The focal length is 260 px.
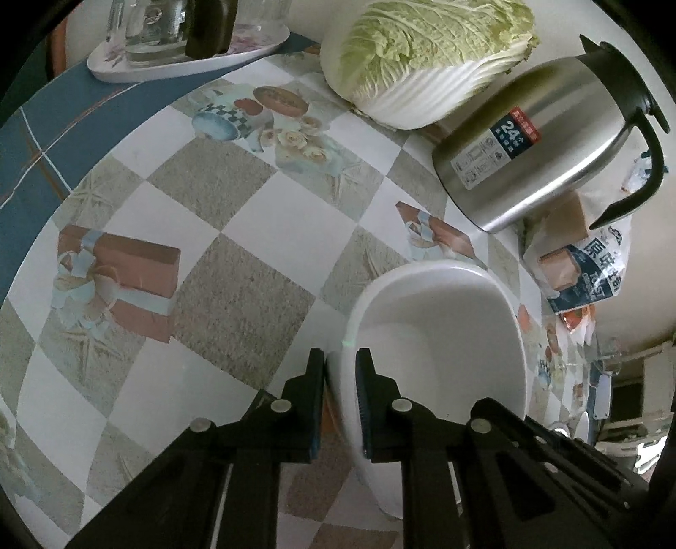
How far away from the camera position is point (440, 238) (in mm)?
206

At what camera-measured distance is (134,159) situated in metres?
0.12

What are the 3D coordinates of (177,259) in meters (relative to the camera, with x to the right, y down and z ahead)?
(-0.085, -0.016, 0.118)

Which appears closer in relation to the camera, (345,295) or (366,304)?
(366,304)

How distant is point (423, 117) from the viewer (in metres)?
0.19

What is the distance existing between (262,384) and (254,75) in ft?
0.86

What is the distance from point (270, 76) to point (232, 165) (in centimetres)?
13.2

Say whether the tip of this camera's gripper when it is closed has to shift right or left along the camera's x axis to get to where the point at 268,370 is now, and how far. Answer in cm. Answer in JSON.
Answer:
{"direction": "left", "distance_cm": 3.4}

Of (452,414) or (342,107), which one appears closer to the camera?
(452,414)

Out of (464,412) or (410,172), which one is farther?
(410,172)

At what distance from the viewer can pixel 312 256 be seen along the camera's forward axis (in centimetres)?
15.2

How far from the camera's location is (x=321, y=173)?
17.2cm

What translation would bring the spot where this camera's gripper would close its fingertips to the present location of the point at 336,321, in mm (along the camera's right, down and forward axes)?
(0, -17, 16)

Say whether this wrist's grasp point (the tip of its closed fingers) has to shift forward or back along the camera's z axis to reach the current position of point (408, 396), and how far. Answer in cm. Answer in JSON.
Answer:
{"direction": "forward", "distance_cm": 1.9}

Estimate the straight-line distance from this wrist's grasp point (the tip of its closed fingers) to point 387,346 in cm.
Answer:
3.8

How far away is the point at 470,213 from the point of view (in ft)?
0.77

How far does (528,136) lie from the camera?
0.14 metres

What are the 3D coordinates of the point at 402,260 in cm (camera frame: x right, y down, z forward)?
(4.6, -2.1, 17.9)

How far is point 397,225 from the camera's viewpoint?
187 millimetres

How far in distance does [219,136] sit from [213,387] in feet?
0.53

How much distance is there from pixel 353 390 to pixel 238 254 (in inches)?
3.77

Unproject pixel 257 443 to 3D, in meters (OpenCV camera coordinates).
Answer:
(-0.023, 0.044, 0.063)

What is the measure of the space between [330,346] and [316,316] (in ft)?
0.06

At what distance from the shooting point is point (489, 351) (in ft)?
0.42

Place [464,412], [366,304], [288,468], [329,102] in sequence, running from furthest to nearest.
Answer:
[329,102] > [464,412] > [288,468] > [366,304]

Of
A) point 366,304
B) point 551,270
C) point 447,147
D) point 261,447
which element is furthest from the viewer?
point 551,270

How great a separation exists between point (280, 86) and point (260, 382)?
246mm
